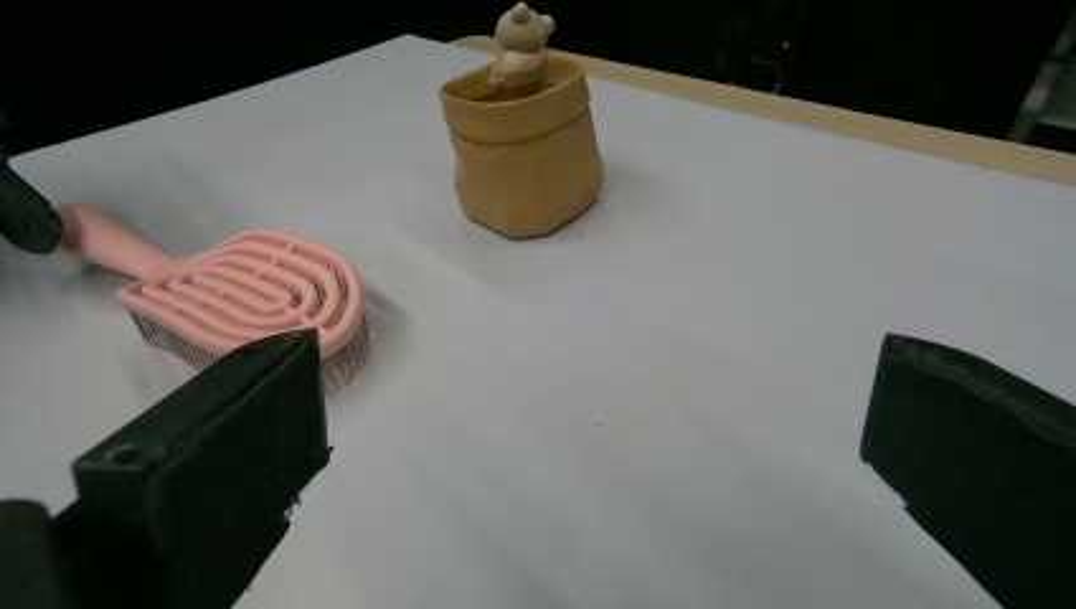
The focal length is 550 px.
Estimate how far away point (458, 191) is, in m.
0.32
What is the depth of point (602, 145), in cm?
38.2
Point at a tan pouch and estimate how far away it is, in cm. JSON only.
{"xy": [521, 130], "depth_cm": 26.4}
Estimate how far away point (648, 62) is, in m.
1.43
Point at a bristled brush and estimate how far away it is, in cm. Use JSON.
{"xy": [270, 285], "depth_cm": 23.9}
